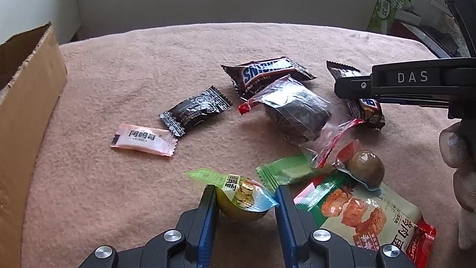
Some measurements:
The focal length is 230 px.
(1) Determine the length of the small black packet near (208, 104). (Unit: cm)
Solution: Roughly 5.1 centimetres at its longest.
(2) closer to camera: the small black packet near (208, 104) or the pink cloth?
Solution: The pink cloth is nearer the lens.
(3) How far would I have to move to get from the small black packet near (208, 104) to the pink cloth near (94, 195) in a straight line (cm)?
Solution: The distance is about 10.5 centimetres.
